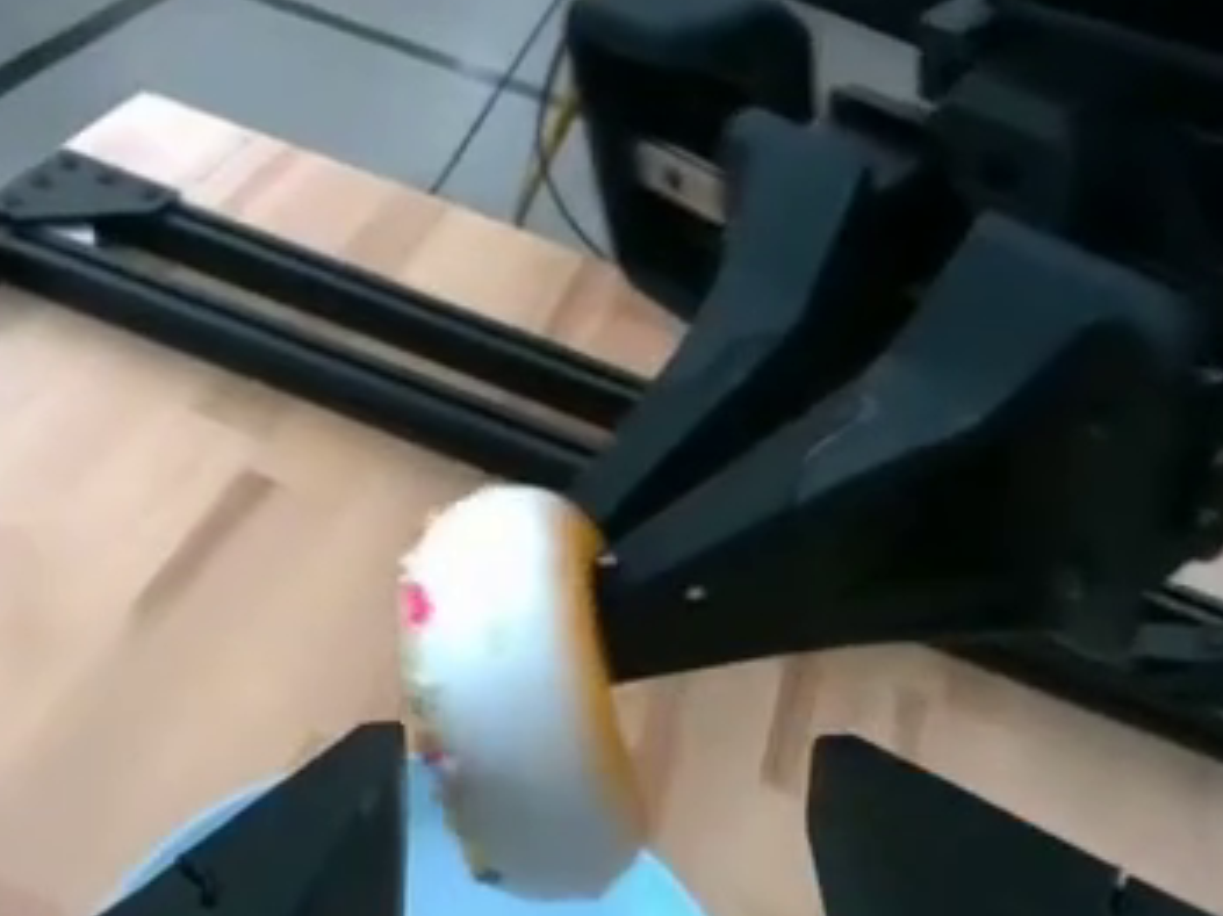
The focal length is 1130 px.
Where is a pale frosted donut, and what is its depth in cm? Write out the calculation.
Position in the image: (506, 687)
Edge pixels: (413, 712), (608, 680)
Size in pixels = √((608 - 413)² + (712 - 680)²) = 198 px
True size ≈ 2.1 cm
Depth = focal length · true size / size in pixels = 1130 · 2.1 / 198 = 12.0 cm
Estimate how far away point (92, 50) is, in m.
2.40
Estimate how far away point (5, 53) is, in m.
2.31
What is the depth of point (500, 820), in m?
0.12
